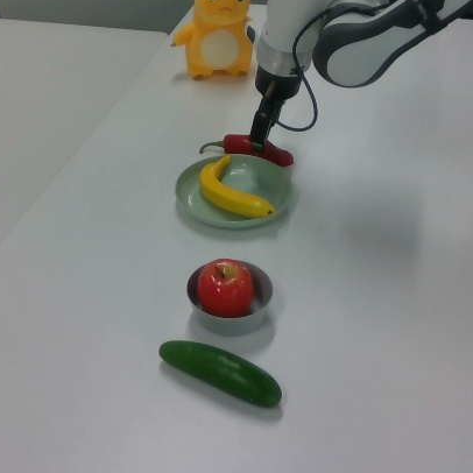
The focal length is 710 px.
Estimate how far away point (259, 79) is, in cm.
115.8
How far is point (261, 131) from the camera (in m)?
1.17
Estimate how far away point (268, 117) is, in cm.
115.5
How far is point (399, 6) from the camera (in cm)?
92.6
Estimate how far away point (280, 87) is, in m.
1.14
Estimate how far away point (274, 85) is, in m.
1.14
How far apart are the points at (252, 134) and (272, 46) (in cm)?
16.2
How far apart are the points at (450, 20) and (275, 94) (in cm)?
30.6
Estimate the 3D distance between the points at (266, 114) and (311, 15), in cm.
18.6
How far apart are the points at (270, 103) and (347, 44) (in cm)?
22.7
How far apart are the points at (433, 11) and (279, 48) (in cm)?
24.2
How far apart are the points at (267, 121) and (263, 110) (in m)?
0.02
